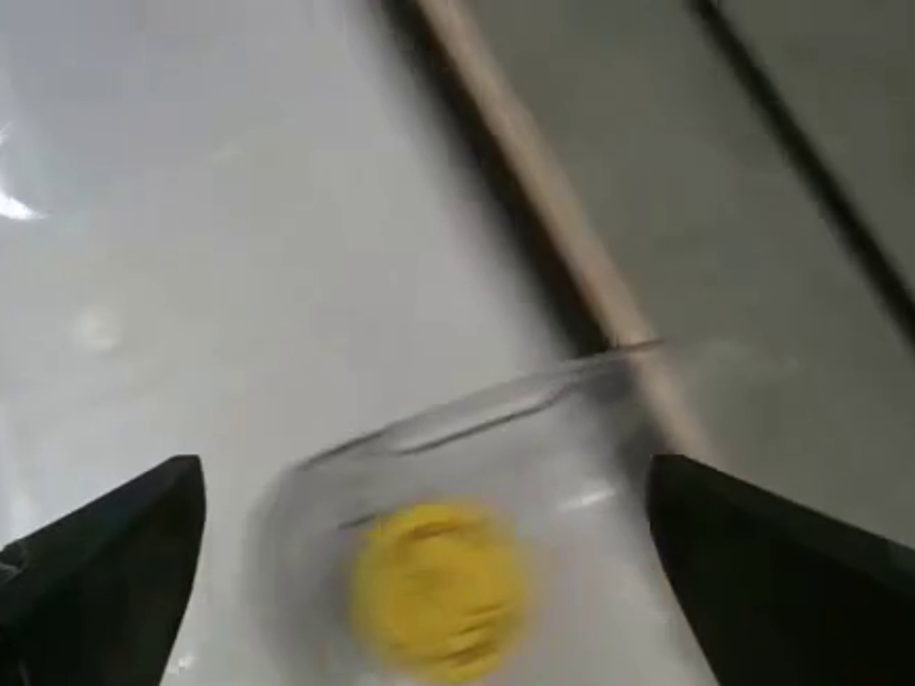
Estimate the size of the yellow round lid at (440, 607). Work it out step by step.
Real size ≈ 4.9 cm
Endpoints: (440, 501), (440, 682)
Size in the image = 682 − 501 = 181 px
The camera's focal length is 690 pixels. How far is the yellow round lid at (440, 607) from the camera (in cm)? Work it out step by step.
Depth = focal length × real size ÷ size in the image = 690 × 4.9 ÷ 181 = 18.7 cm
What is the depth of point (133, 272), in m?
0.34
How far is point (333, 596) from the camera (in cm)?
29.8
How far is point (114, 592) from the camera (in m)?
0.08
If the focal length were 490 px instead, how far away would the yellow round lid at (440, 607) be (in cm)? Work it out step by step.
Depth = focal length × real size ÷ size in the image = 490 × 4.9 ÷ 181 = 13.3 cm
